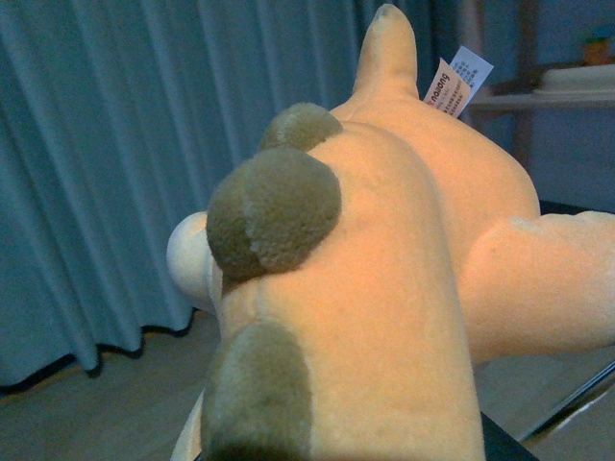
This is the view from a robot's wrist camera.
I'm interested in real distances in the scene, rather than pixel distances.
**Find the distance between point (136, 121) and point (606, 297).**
Somewhere around 37.9 in.

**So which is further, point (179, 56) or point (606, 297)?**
Point (179, 56).

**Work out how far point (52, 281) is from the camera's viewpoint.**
Maybe 35.5 in.

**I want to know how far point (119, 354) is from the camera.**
I'd say 42.5 in.

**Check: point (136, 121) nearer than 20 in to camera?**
no

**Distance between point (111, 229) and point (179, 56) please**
17.5 in

